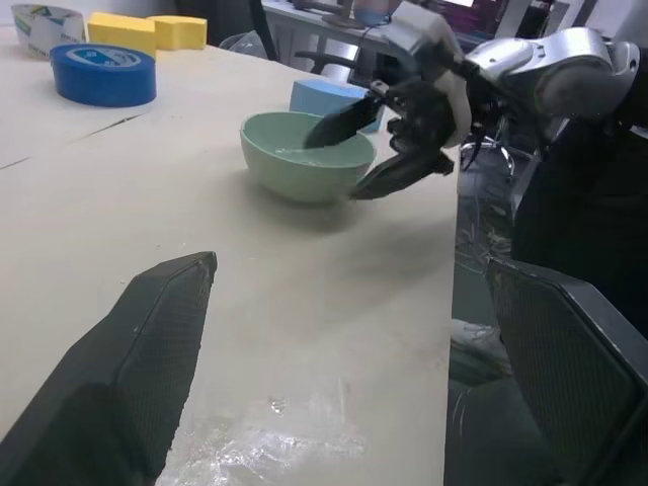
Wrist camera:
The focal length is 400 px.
Is it the point at (551, 390) or the point at (239, 449) that's closer to the camera? Tell me briefly. That's the point at (551, 390).
Quick check: how far is the point at (514, 44) from the point at (374, 321) (m)? Roughly is fine. Tell me briefly. The distance is about 0.26 m.
What's the z-distance of the point at (253, 419) from the camera (m)? Roughly is fine. Tell me briefly. It's 0.22 m away.
